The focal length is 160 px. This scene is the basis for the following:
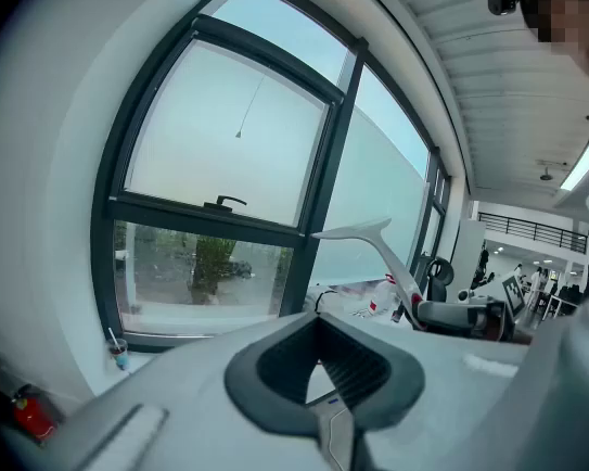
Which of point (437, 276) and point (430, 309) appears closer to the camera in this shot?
point (430, 309)

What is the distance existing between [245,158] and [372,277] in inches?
53.70

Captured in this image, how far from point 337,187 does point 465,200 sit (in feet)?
9.638

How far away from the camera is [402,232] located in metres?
1.508

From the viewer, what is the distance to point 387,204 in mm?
1252

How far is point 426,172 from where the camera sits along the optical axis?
1.626m

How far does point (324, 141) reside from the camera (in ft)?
2.517

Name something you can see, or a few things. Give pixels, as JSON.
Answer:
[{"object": "window", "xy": [217, 137]}, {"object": "squeegee", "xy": [372, 238]}]

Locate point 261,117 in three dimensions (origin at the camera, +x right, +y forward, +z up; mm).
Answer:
(-164, 660, 542)

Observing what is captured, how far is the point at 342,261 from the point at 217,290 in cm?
79.9

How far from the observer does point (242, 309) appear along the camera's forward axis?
0.871 meters

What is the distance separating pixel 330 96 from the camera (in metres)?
0.691

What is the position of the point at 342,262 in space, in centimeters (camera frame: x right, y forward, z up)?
(33.4, 111.1, -19.0)

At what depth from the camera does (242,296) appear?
854 millimetres

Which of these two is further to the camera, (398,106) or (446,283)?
(398,106)

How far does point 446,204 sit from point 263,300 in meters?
3.104

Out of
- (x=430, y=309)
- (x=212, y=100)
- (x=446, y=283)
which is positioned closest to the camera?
(x=430, y=309)

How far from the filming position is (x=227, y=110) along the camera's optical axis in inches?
23.15
